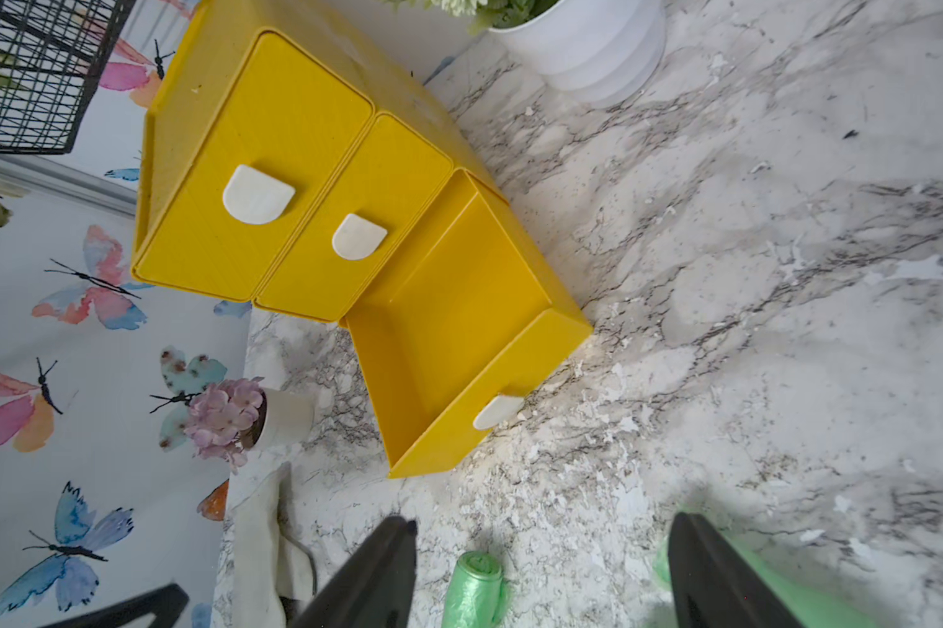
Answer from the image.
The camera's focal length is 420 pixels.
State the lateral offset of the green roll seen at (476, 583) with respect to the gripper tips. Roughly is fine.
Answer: 4 centimeters left.
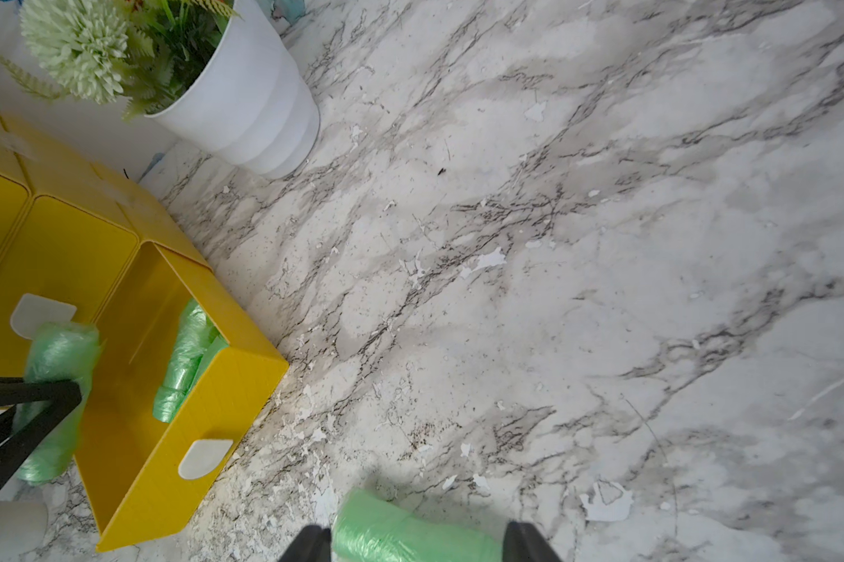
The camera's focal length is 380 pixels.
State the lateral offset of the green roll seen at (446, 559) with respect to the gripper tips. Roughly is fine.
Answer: 2 centimeters right.
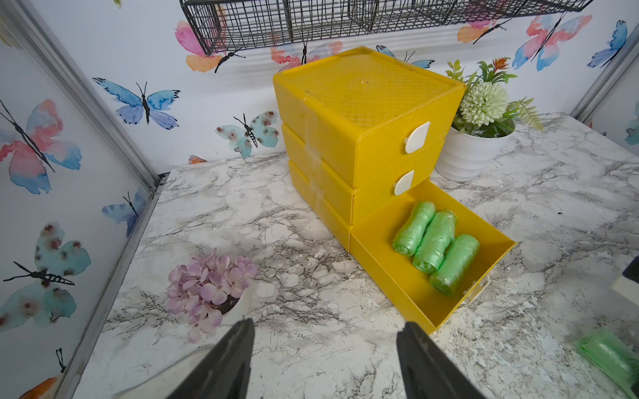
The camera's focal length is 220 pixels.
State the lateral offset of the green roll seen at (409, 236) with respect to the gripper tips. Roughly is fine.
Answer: 14 centimeters right.
